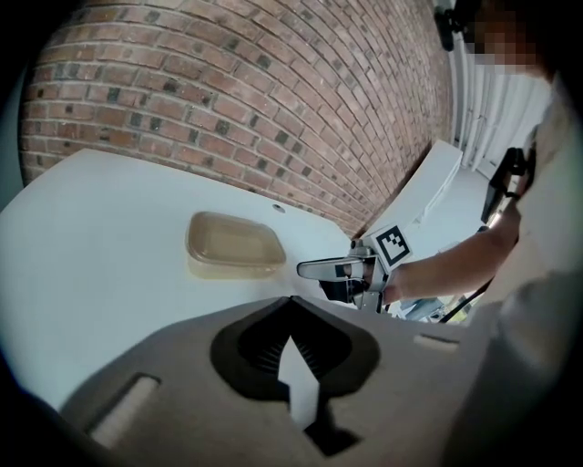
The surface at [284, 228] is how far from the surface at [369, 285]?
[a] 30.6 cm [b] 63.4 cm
[a] 30.6 cm
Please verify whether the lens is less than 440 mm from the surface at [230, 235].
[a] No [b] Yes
[b] Yes
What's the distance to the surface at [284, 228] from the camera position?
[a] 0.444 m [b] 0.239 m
[a] 0.444 m
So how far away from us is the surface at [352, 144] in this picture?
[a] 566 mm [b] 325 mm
[a] 566 mm
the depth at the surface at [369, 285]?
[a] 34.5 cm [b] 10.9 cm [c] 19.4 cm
[c] 19.4 cm
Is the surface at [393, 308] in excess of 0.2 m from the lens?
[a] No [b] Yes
[b] Yes
